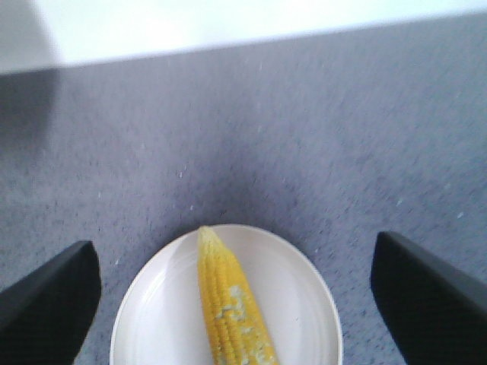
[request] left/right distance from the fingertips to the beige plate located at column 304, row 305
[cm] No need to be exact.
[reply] right 7
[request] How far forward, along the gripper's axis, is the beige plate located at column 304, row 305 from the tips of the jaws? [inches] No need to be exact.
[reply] 7
